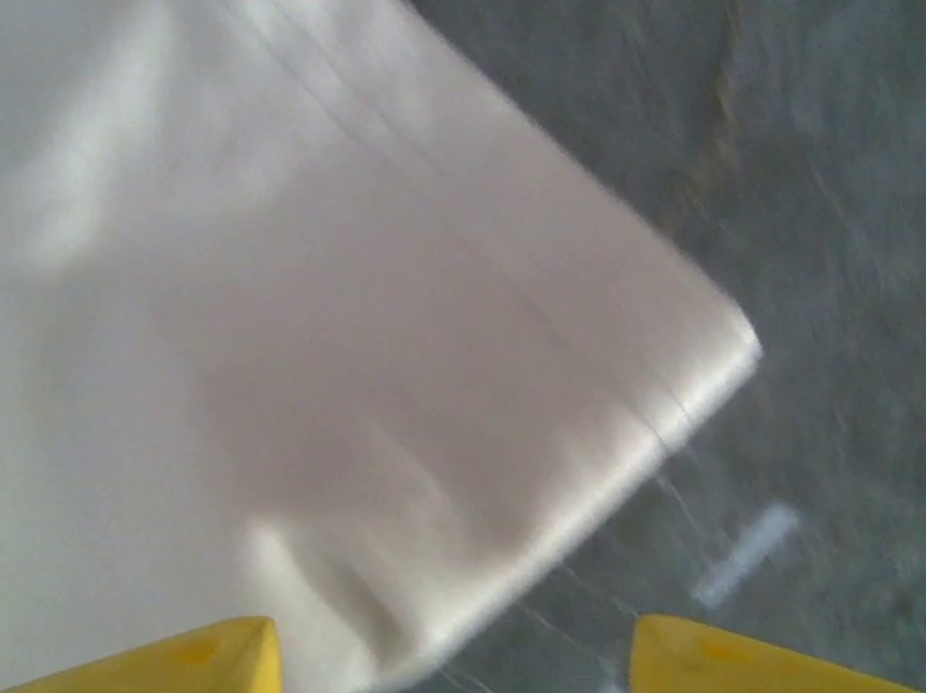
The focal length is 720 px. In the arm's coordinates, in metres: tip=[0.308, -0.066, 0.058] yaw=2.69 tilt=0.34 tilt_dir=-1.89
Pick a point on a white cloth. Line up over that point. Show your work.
White cloth: at (252, 321)
Where the gripper would land: (465, 531)
Error right in the picture ≈ -0.040 m
Error up in the picture ≈ 0.041 m
Picture right, in the arm's axes = (cos(yaw), sin(yaw)) = (cos(2.69), sin(2.69)) = (-0.900, 0.436)
Picture up, in the arm's axes = (-sin(yaw), cos(yaw)) = (-0.436, -0.900)
Move = error right × picture right + error up × picture up = -0.040 × (-0.900, 0.436) + 0.041 × (-0.436, -0.900) = (0.018, -0.054) m
Target = tip + move = (0.308, -0.066) + (0.018, -0.054) = (0.326, -0.120) m
Distance to move = √(0.018² + (-0.054)²) = 0.057 m
Lined up before moving (within 0.02 m)? 0.057 ≥ 0.02, so no
